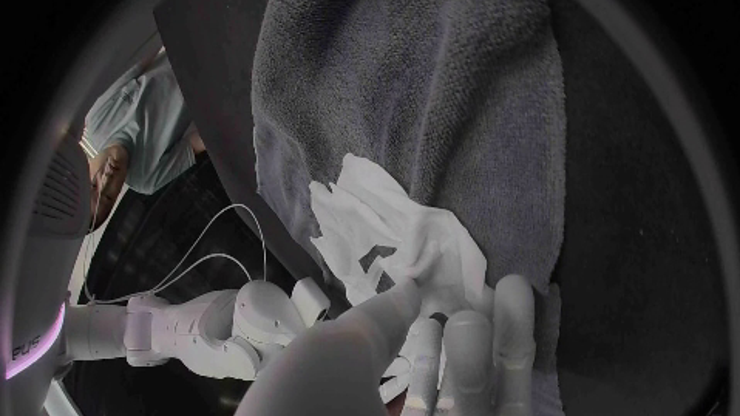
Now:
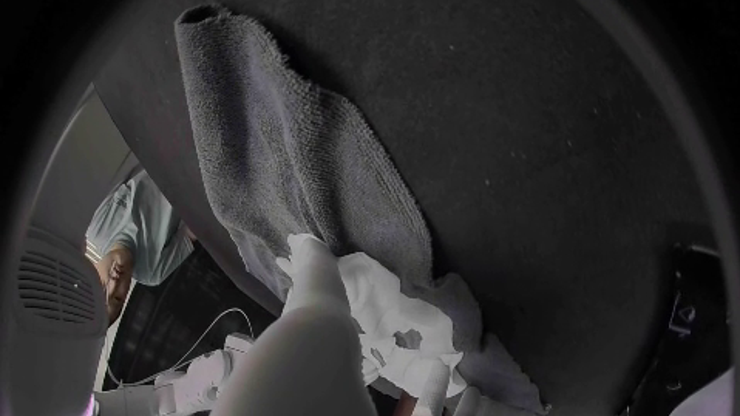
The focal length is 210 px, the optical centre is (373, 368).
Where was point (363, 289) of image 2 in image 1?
[428, 255]
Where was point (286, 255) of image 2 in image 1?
[326, 182]
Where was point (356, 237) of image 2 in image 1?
[455, 189]
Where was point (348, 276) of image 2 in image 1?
[418, 230]
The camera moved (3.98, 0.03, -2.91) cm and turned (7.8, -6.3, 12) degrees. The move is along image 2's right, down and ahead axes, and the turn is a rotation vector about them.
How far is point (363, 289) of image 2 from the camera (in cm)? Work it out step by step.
Match in image 1: (428, 255)
Lens distortion: too large to triangulate
Depth by eye ≈ 13.7 cm
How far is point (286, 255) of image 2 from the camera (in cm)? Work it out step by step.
Match in image 1: (326, 182)
Lens distortion: too large to triangulate
Depth by eye ≈ 16.2 cm
